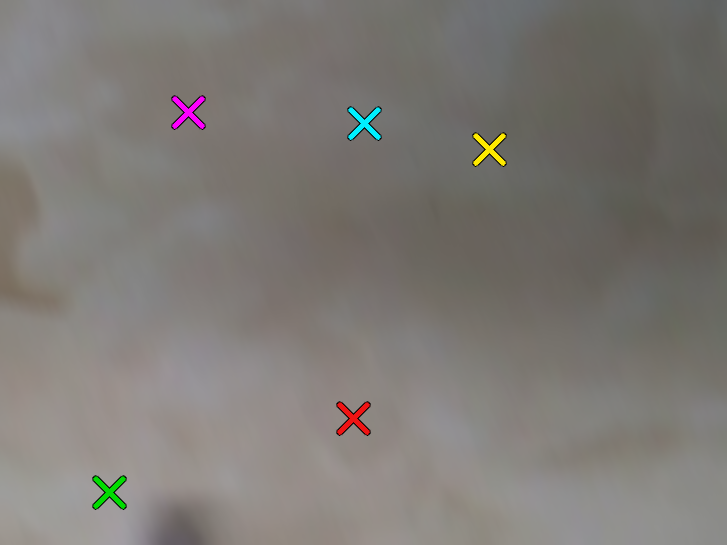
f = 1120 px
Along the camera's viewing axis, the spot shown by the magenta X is 7 inches out.
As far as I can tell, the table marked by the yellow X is 7 inches from the camera.
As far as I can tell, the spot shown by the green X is 7 inches from the camera.
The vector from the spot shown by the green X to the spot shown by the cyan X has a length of 3 inches.
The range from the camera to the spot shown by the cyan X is 7 inches.
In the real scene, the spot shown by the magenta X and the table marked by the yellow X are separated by 2 inches, point to point.
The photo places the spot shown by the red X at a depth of 7 inches.
